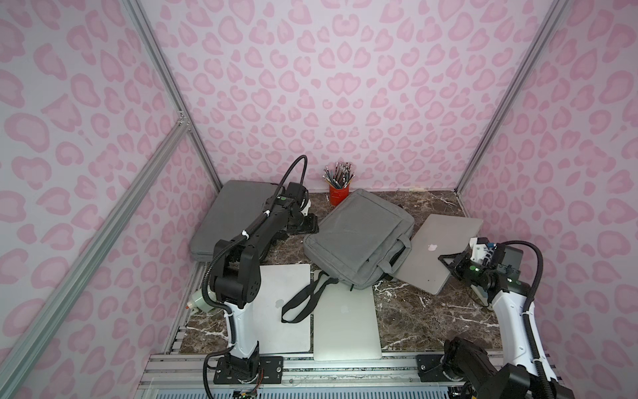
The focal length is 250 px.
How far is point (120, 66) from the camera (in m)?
0.68
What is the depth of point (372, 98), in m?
0.93
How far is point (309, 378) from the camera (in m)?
0.74
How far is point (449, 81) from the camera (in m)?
0.88
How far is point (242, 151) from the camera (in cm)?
109.1
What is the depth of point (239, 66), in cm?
84.6
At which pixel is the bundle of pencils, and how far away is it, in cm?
(339, 178), 111.3 cm
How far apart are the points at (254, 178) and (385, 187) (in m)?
0.66
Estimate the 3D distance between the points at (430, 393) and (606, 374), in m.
0.43
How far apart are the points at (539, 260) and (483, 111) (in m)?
0.65
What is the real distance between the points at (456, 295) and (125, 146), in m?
1.16
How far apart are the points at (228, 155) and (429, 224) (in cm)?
91.3
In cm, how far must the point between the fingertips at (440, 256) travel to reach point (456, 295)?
20.0
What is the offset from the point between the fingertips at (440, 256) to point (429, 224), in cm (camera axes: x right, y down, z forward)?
3.6, -9.6, 17.6
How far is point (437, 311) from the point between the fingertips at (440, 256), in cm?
20.8
